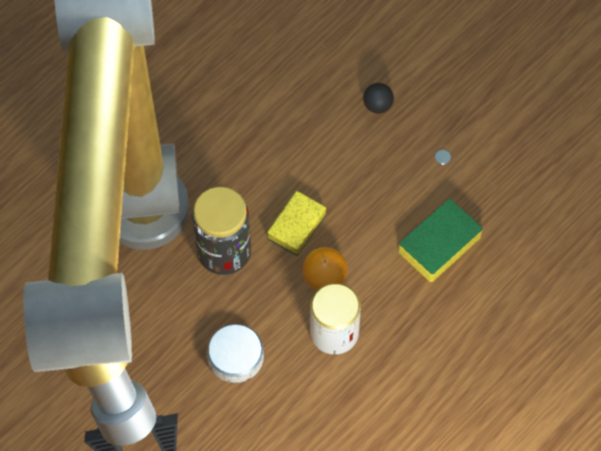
What's the depth of the can at x=235, y=352 in this frame? Use m. Format: JSON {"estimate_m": 2.65}
please estimate depth for pixel x=511, y=25
Use m. Format: JSON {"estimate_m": 2.93}
Distance from pixel x=593, y=303 to the sponge at x=439, y=240? Use m. Format: JSON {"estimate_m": 0.26}
What distance separates the jar at x=222, y=230 from the camera? Use m. Format: JSON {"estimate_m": 2.61}
Can you tell me whether the sponge at x=439, y=240 or pixel x=144, y=59 is closer to the camera? Format: JSON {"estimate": "pixel x=144, y=59"}
What's the depth to pixel x=164, y=357? Use m. Format: JSON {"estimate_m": 2.68}
How much distance separates the camera from pixel x=251, y=48? Use m. Format: JSON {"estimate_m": 2.91}
Quick one: depth of pixel x=64, y=204? Use m. Format: JSON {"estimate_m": 2.11}
